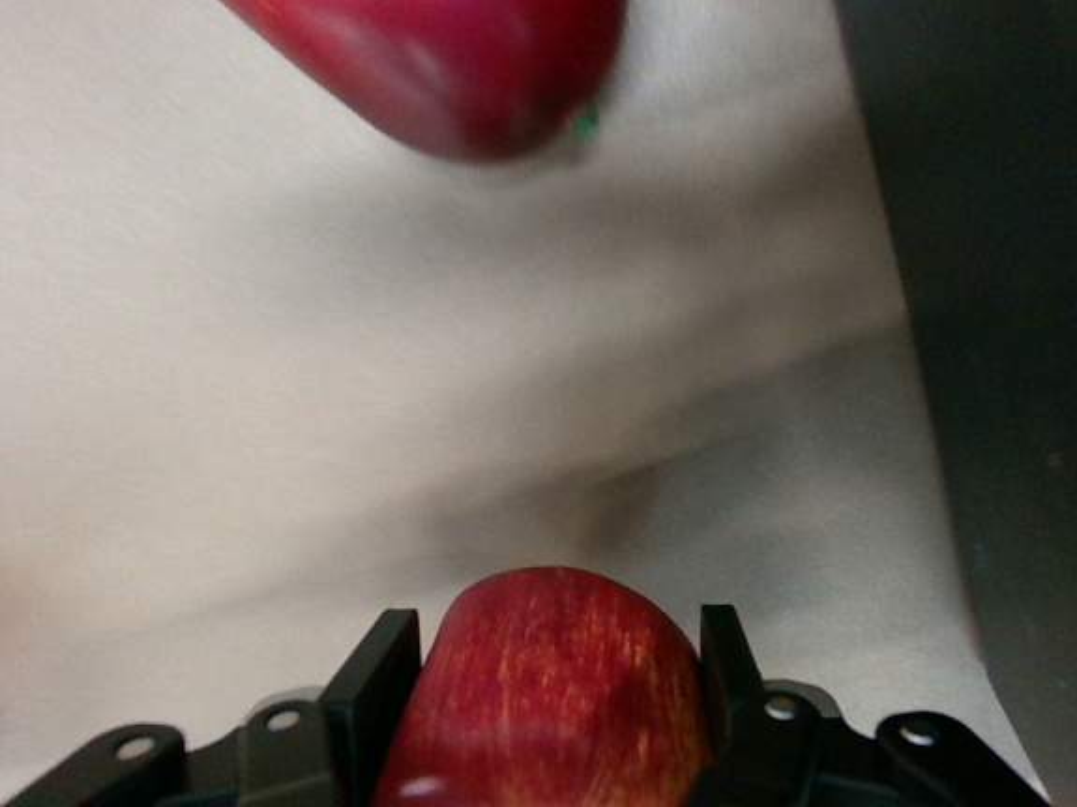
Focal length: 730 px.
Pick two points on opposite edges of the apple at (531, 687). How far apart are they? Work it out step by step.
Real size ≈ 5.4 cm
Endpoints: (414, 687), (699, 687)
Size in the image = 699 - 414 = 285 px
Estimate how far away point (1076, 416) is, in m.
0.09
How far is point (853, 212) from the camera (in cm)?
15.9
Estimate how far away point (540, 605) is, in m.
0.14
